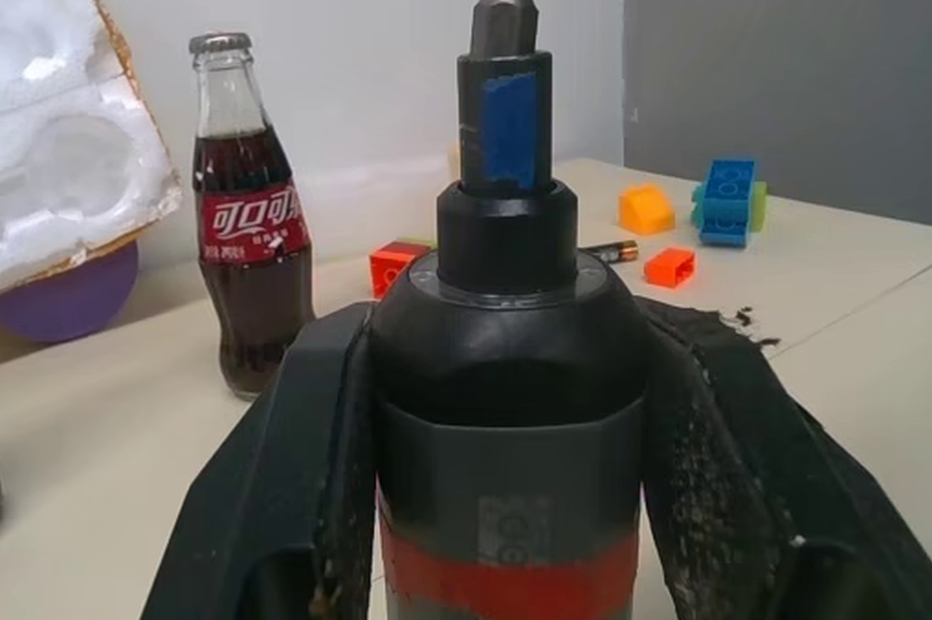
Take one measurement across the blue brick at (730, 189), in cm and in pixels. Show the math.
Real size: about 3.1 cm
Opposite edges: (706, 187), (751, 192)
Apparent size = sqrt((751 - 706)^2 + (192 - 187)^2) = 45 px
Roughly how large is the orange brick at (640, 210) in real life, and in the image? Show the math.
Real size: about 4.0 cm
Opposite edges: (619, 210), (672, 210)
Apparent size = 672 - 619 = 53 px
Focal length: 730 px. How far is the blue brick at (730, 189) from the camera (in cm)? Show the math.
Distance from the camera = focal length * real size / apparent size = 730 * 3.1 / 45 = 50.3 cm
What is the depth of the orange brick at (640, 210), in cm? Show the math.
Distance from the camera = focal length * real size / apparent size = 730 * 4.0 / 53 = 55.1 cm
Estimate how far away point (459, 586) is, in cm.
8.5
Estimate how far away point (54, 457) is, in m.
0.336
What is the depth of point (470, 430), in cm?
7.8
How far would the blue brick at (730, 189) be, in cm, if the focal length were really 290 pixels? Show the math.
Distance from the camera = focal length * real size / apparent size = 290 * 3.1 / 45 = 20.0 cm
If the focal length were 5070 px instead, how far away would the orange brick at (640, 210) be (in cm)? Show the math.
Distance from the camera = focal length * real size / apparent size = 5070 * 4.0 / 53 = 382.6 cm
